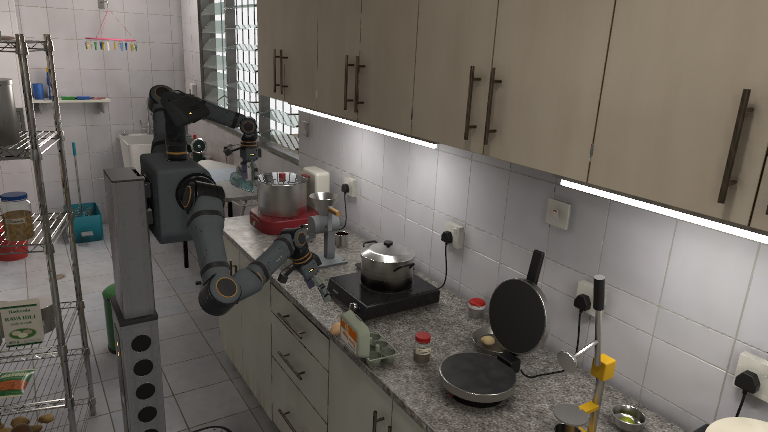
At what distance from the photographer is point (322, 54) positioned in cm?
229.2

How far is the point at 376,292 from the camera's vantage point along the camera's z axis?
207.1 centimetres

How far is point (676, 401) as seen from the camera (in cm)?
150.5

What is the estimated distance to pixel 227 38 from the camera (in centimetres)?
432.2

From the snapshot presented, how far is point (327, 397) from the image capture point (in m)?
2.026

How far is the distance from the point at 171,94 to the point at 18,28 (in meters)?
4.019

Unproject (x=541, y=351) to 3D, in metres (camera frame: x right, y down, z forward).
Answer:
(0.520, 0.448, 1.846)

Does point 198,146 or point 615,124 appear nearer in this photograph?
point 615,124

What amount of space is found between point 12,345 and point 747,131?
244.8 cm

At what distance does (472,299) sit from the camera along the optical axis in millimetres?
2060

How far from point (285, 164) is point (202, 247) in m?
2.133

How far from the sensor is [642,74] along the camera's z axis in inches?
44.68

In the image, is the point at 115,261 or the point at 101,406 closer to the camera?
the point at 115,261

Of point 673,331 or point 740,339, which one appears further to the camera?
point 673,331

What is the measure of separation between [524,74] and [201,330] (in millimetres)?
2834

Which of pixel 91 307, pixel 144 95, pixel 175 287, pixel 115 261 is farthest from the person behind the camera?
pixel 144 95

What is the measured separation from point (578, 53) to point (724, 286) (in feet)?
2.211

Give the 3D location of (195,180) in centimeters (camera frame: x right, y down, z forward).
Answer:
(-53.7, -10.1, 159.2)

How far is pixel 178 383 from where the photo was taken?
2.991 meters

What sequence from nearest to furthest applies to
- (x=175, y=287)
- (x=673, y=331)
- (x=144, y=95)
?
1. (x=673, y=331)
2. (x=175, y=287)
3. (x=144, y=95)

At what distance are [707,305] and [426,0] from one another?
3.761ft

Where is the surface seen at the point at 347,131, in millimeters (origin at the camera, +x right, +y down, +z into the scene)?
(-186, -431, 2851)

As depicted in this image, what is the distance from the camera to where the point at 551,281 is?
1.825 metres
